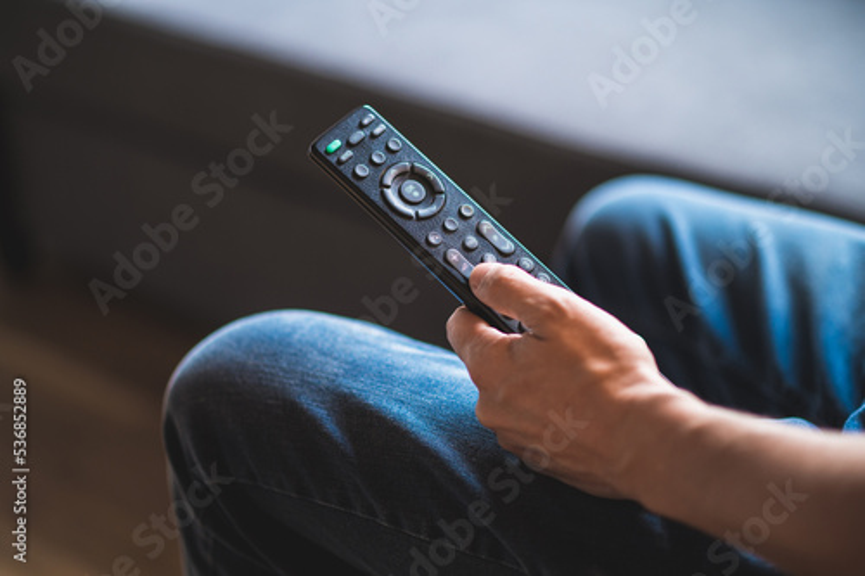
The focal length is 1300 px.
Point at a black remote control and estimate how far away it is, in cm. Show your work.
Location: (421, 206)
Endpoints: (333, 127), (521, 327)
Size in the image = √((521 - 333)² + (327 - 127)²) = 274 px
Physical size ≈ 14.5 cm
Depth = focal length · physical size / size in the image = 1300 · 14.5 / 274 = 68.8 cm
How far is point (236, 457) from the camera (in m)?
0.642
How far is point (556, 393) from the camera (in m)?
0.585
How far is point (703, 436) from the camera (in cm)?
53.5
